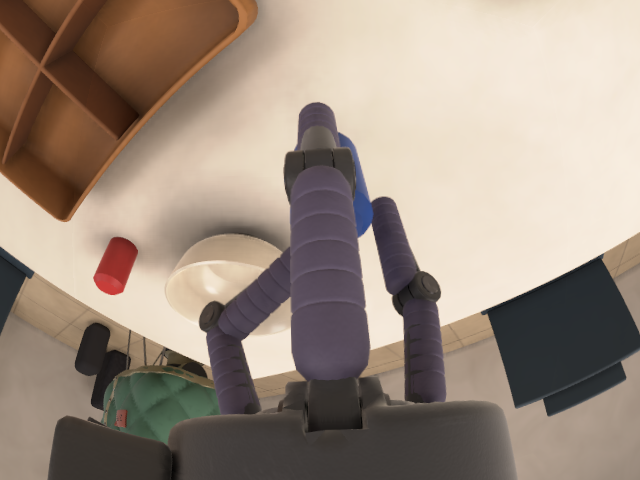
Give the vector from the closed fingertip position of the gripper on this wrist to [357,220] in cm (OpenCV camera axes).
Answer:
(1.1, 1.1, -3.2)

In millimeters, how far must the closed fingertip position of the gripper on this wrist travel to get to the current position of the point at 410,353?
71

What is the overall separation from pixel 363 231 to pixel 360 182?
0.055 feet

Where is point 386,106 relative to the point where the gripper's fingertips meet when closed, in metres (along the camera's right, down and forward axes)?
(0.035, -0.055, 0.027)

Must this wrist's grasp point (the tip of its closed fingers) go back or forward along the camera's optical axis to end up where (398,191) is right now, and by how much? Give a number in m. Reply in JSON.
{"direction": "forward", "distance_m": 0.072}

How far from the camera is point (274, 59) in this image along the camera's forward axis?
13.7 cm

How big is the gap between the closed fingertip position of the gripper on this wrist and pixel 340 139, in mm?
27

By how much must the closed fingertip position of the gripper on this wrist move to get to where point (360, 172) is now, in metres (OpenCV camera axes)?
(0.013, -0.007, -0.022)

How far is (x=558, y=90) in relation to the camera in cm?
14.2

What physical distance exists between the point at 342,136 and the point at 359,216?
0.040 meters

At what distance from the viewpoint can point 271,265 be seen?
11.5 cm

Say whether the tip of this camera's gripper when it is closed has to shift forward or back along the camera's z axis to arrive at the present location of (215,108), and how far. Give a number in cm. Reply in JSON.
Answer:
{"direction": "forward", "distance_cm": 2.3}

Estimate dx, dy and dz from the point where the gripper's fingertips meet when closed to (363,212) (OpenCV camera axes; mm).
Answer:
(13, 9, -33)

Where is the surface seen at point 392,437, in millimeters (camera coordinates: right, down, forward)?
(10, 27, 36)

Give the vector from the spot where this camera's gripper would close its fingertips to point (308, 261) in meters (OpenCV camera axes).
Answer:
(-0.003, 0.021, -0.076)

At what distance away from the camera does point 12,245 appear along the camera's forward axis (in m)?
0.224

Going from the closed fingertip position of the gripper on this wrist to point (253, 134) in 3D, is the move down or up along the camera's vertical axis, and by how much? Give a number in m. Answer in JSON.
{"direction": "up", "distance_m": 0.042}

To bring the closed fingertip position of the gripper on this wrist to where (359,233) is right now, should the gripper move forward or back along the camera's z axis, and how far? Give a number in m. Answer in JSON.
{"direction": "back", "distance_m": 0.028}

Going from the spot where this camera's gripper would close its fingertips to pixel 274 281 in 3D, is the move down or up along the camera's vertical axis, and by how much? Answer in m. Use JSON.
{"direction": "down", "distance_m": 0.032}
